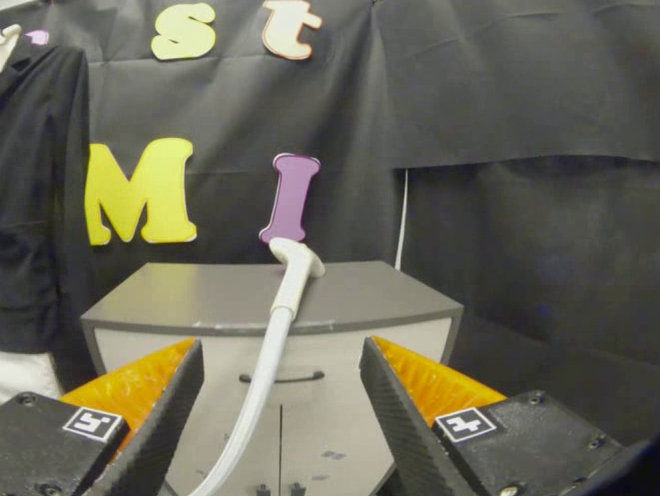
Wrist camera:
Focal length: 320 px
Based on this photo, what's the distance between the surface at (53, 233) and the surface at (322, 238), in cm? Best guess: 75.1 cm.
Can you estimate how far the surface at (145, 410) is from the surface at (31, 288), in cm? Roughly 46.7 cm.
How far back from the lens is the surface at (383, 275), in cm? Somewhere near 63.1 cm.
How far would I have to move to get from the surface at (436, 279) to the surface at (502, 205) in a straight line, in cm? About 31.6 cm apart.
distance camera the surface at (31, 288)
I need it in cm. 33.0 cm, roughly.
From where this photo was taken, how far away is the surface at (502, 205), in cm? It's about 66.1 cm away.
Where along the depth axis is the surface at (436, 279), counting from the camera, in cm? Close to 87.9 cm.
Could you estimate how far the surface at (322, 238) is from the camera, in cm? Estimated at 99.8 cm.
